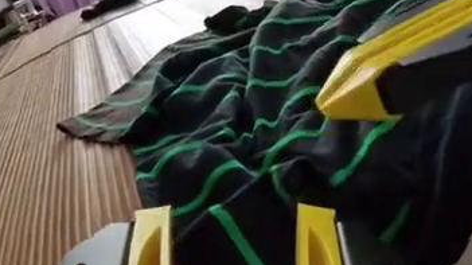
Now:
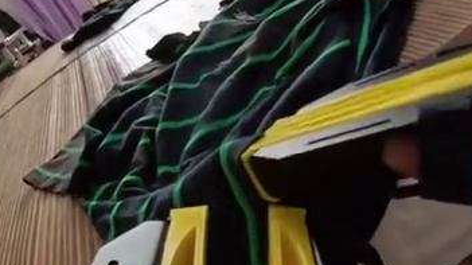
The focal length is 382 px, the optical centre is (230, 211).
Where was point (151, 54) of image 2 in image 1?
[208, 23]
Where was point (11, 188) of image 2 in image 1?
[37, 136]
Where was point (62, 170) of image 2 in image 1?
[108, 120]
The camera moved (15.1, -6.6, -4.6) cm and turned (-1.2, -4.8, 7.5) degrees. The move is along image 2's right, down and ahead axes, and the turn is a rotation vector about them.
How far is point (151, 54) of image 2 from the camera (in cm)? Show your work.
Same point in image 1: (208, 23)
Lens distortion: too large to triangulate
Depth: about 84.0 cm
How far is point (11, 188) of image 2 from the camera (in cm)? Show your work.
Same point in image 1: (37, 136)
Lens distortion: too large to triangulate
Depth: about 79.2 cm
